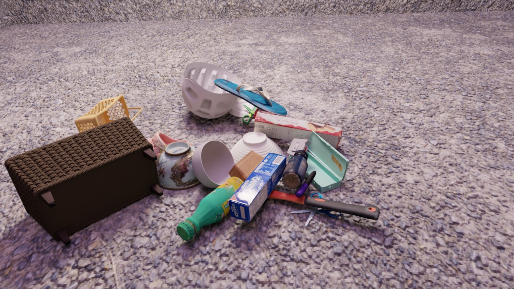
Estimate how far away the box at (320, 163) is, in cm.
106.0
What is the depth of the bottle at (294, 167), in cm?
99.7
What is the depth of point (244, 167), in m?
1.002
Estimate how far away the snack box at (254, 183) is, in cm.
94.0
